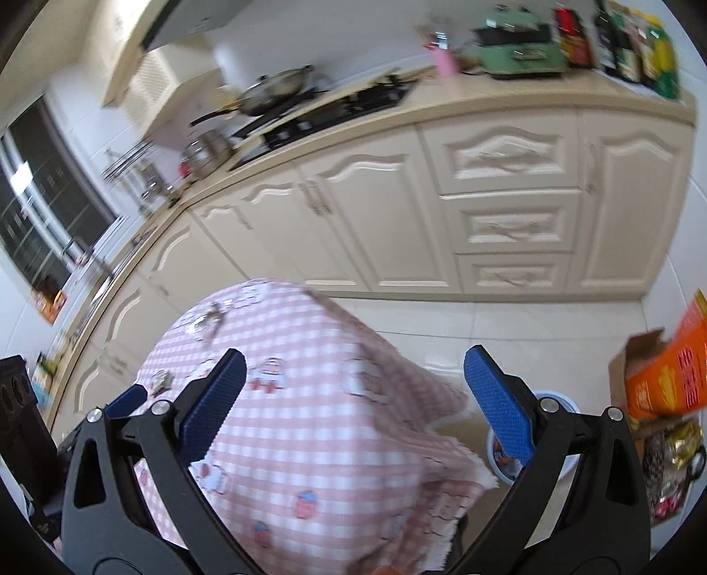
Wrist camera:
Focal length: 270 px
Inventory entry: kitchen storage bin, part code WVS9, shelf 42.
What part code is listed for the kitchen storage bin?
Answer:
The part code listed is WVS9.
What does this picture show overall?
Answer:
It shows a kitchen with a long curved-looking counter, a stove and cabinets, with a cloth-covered table and black gripper fingers with blue pads in the foreground.
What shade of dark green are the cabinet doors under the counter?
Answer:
They are cream, not dark green.
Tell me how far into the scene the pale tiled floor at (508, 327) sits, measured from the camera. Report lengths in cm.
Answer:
90.3
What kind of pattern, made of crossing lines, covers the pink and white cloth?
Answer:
Checkered
